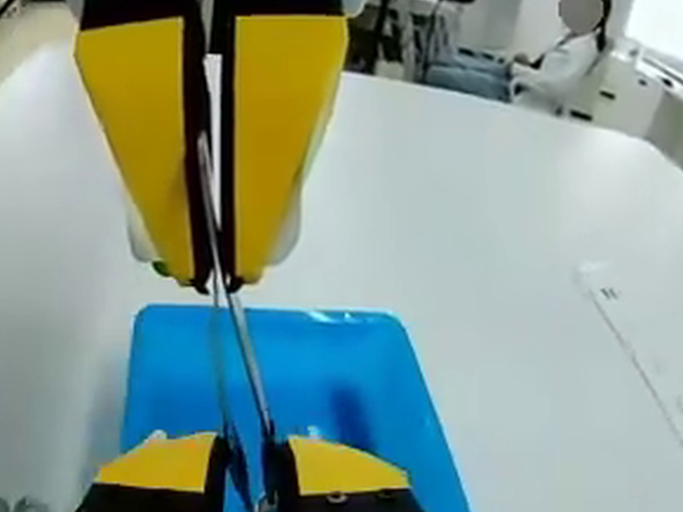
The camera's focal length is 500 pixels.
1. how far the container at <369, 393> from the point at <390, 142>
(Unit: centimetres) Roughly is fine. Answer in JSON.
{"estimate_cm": 35}
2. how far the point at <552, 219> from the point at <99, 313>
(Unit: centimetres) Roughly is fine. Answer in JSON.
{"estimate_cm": 43}
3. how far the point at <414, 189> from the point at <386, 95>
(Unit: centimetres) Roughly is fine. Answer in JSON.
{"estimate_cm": 26}
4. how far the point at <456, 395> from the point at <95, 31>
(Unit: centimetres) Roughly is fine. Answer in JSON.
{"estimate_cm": 26}
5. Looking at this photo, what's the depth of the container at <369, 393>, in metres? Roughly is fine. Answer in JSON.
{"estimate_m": 0.24}
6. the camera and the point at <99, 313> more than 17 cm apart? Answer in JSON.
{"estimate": true}
